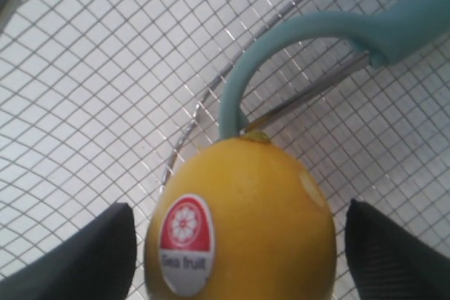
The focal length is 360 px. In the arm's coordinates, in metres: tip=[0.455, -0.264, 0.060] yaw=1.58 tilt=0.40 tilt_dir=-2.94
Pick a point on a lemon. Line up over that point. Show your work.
Lemon: pixel (241, 229)
Going straight down, the gripper lands at: (240, 228)
Error right in the picture ≈ 0.002 m
Error up in the picture ≈ 0.007 m
Picture right, in the arm's axes = (cos(yaw), sin(yaw)) = (cos(1.58), sin(1.58)) = (-0.009, 1.000)
Picture up, in the arm's axes = (-sin(yaw), cos(yaw)) = (-1.000, -0.009)
Move = error right × picture right + error up × picture up = 0.002 × (-0.009, 1.000) + 0.007 × (-1.000, -0.009) = (-0.007, 0.002) m
Goal = tip + move = (0.455, -0.264) + (-0.007, 0.002) = (0.448, -0.262) m
Length of the move = √((-0.007)² + 0.002²) = 0.007 m
Already lined up (within 0.02 m)? 0.007 < 0.02, so yes
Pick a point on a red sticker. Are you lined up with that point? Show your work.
Red sticker: pixel (186, 240)
Going straight down, the gripper lands at: (240, 228)
Error right in the picture ≈ -0.011 m
Error up in the picture ≈ 0.003 m
Picture right, in the arm's axes = (cos(yaw), sin(yaw)) = (cos(1.58), sin(1.58)) = (-0.009, 1.000)
Picture up, in the arm's axes = (-sin(yaw), cos(yaw)) = (-1.000, -0.009)
Move = error right × picture right + error up × picture up = -0.011 × (-0.009, 1.000) + 0.003 × (-1.000, -0.009) = (-0.003, -0.011) m
Goal = tip + move = (0.455, -0.264) + (-0.003, -0.011) = (0.452, -0.275) m
Length of the move = √((-0.003)² + (-0.011)²) = 0.011 m
Lined up (within 0.02 m)? 0.011 < 0.02, so yes
